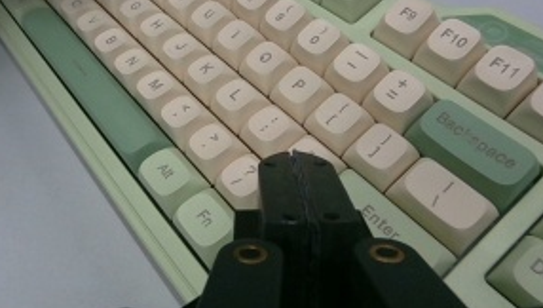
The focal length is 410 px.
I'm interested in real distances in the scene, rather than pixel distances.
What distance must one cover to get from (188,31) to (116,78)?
3.8cm

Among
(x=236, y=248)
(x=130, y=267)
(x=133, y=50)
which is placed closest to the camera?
(x=236, y=248)

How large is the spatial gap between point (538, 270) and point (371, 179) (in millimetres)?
49

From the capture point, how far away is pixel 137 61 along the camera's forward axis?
17.0cm

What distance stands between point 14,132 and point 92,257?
0.282 feet

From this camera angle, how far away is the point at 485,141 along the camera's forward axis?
0.410ft

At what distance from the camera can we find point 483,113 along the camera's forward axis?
0.449 ft

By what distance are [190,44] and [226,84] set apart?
0.097 feet

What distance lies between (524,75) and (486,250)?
0.183 feet

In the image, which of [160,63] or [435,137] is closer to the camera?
[435,137]

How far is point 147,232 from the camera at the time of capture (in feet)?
0.451

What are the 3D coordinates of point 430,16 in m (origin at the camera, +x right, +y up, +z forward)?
(0.056, 0.049, 0.148)

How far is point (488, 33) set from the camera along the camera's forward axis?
5.96 inches

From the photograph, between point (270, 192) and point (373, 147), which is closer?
point (270, 192)

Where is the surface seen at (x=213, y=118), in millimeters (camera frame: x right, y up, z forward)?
(-21, 13, 151)

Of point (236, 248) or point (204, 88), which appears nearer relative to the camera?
point (236, 248)

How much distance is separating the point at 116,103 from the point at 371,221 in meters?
0.106

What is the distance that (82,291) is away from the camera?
0.495 feet

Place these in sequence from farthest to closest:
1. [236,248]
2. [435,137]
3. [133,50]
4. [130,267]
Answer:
[133,50]
[130,267]
[435,137]
[236,248]

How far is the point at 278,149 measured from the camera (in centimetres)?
13.9

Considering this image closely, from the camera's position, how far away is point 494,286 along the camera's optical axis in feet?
0.371

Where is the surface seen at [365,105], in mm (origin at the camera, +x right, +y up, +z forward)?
(32, 17, 144)

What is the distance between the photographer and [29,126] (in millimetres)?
198
